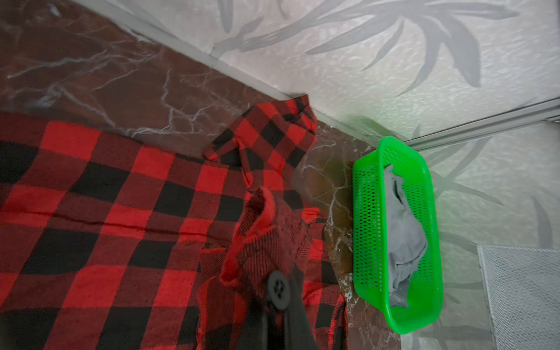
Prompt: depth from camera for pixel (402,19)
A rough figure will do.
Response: Approximately 28 cm.

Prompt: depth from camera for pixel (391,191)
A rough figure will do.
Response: Approximately 54 cm.

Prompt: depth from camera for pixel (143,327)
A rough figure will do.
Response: Approximately 23 cm.

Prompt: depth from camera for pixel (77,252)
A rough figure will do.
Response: Approximately 20 cm.

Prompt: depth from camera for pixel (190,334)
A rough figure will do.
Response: Approximately 25 cm.

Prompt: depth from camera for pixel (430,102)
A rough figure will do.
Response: Approximately 45 cm.

